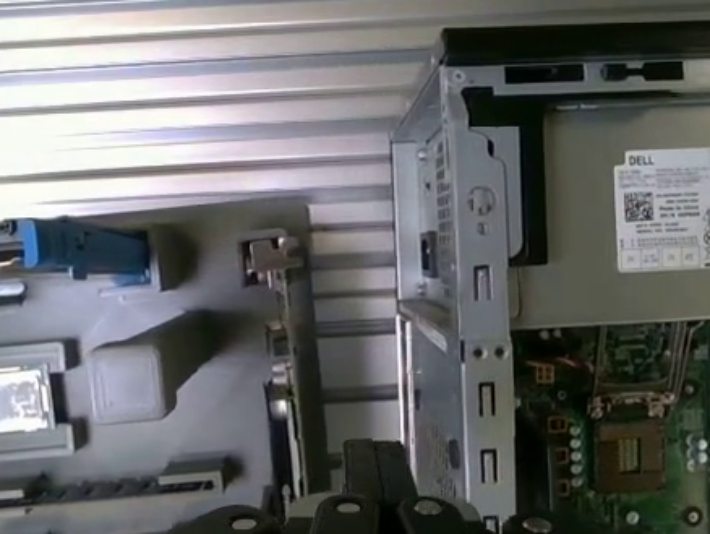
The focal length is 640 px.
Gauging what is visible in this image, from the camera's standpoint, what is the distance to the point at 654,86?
21.6 centimetres

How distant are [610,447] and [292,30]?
0.304 m

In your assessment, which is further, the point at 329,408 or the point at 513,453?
the point at 329,408

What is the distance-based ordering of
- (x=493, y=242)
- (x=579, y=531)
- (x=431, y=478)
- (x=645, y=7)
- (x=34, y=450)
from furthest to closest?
(x=645, y=7), (x=34, y=450), (x=431, y=478), (x=493, y=242), (x=579, y=531)

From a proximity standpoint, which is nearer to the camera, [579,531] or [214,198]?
[579,531]

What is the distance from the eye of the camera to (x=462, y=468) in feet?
0.710

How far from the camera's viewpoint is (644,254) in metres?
0.228

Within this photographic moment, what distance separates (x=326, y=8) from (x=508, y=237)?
22.5 cm

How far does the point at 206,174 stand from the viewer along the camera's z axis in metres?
0.372

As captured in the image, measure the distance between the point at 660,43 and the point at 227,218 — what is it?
0.237 metres

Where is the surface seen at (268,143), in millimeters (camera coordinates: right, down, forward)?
(-51, -72, 373)

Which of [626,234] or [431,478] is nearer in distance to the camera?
[626,234]

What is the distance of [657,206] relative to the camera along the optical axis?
0.746 feet

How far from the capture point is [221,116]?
1.220ft

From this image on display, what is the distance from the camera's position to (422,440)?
293 mm

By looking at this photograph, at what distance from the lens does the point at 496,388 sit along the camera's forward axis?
21.0 cm

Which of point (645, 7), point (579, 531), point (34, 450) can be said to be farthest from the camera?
point (645, 7)

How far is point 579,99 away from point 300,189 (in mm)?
190

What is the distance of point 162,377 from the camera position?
23.4 cm

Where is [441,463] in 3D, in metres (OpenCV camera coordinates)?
(0.033, 0.076, 0.251)

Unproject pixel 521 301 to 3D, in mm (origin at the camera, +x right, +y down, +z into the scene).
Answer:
(57, 12, 225)

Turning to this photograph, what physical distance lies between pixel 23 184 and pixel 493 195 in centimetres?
28.9

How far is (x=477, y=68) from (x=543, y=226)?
56 millimetres
